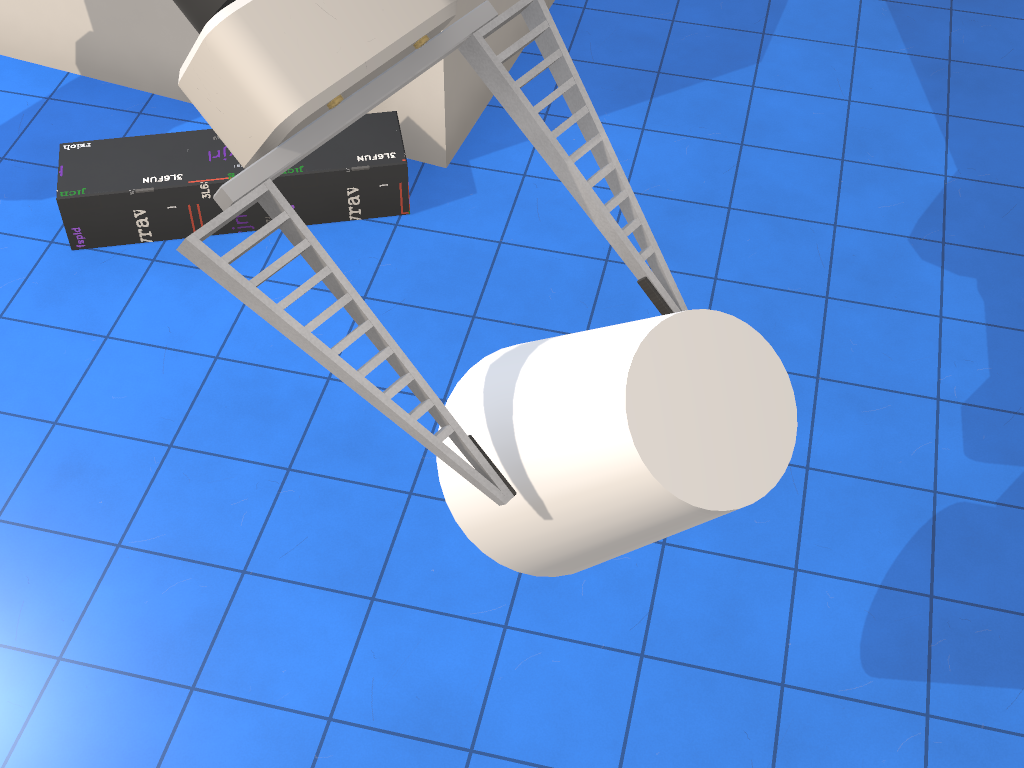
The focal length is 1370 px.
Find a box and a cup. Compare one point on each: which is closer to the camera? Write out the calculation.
Box: pixel (197, 163), depth ≈ 73.5 cm
Cup: pixel (619, 437), depth ≈ 36.3 cm
Depths: 36.3 < 73.5
Closer: cup
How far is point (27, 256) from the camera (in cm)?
73.9
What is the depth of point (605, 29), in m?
0.891
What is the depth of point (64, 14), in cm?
81.7
